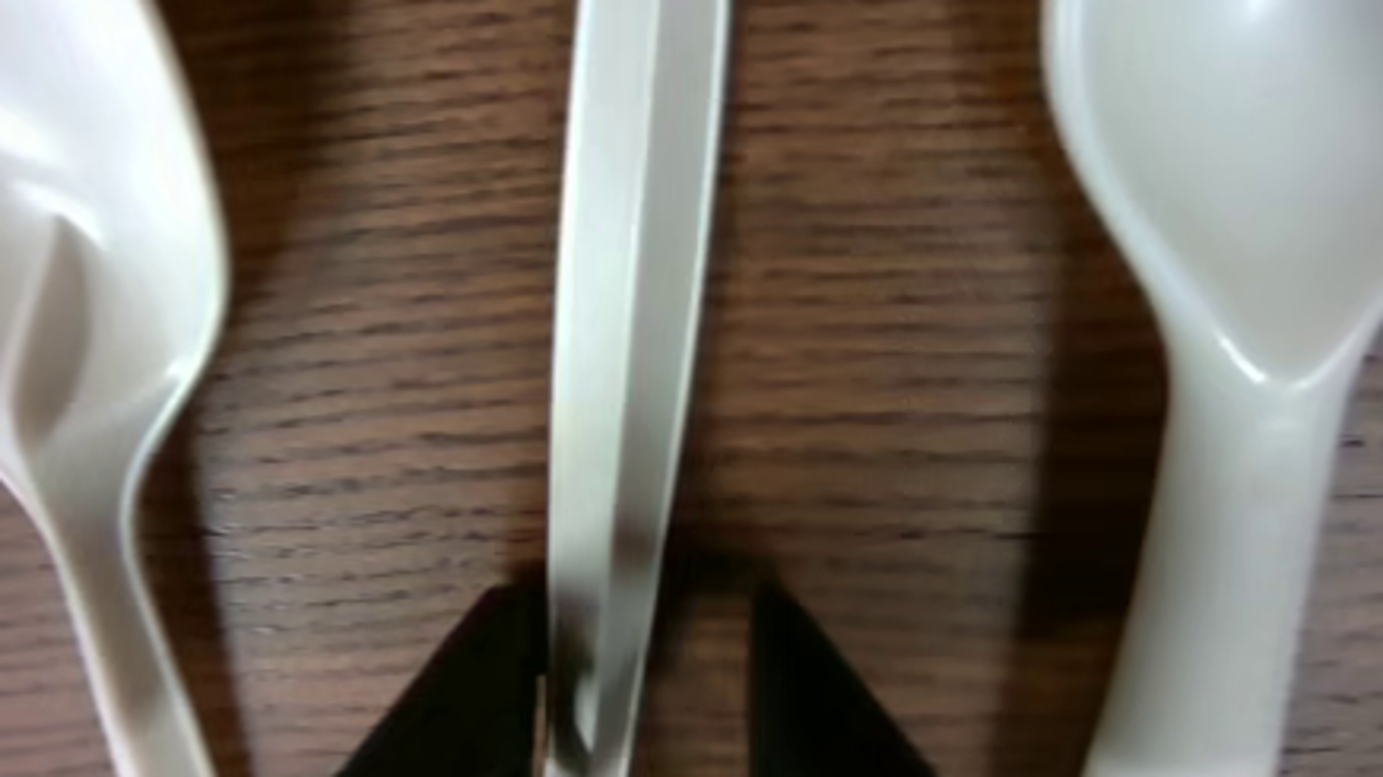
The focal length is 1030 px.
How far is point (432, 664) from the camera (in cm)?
7.6
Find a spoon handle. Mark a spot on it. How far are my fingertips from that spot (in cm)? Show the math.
Where the fingertips would meet: pixel (635, 637), depth: about 9.5 cm
Spoon handle: pixel (1187, 753), depth: about 9.2 cm
Forward = object depth - fingertip depth = 9.2 - 9.5 = -0.3 cm
Right of the fingertips: about 5.0 cm
Down from the fingertips: about 1.0 cm
Total distance = sqrt(forward^2 + right^2 + down^2) = sqrt((-0.3)^2 + 5.0^2 + 1.0^2) = 5.1 cm
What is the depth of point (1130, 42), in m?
0.07
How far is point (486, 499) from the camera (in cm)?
9.2
